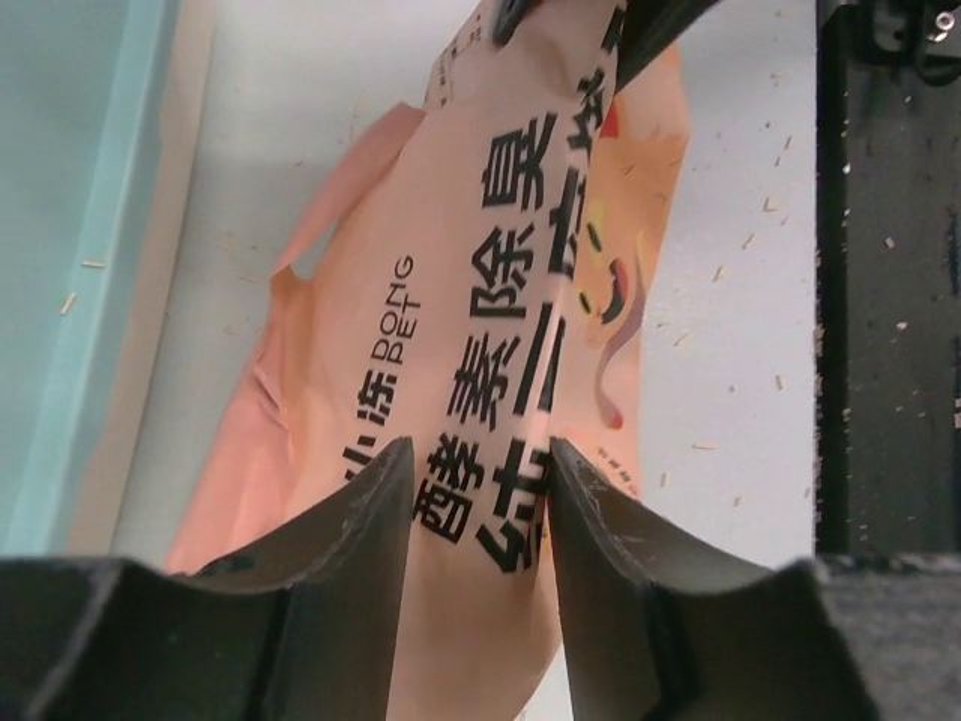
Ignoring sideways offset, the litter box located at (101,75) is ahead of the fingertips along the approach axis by 12.9 centimetres.
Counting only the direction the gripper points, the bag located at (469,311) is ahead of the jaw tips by 2.9 centimetres.
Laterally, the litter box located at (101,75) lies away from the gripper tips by 13.4 centimetres left.
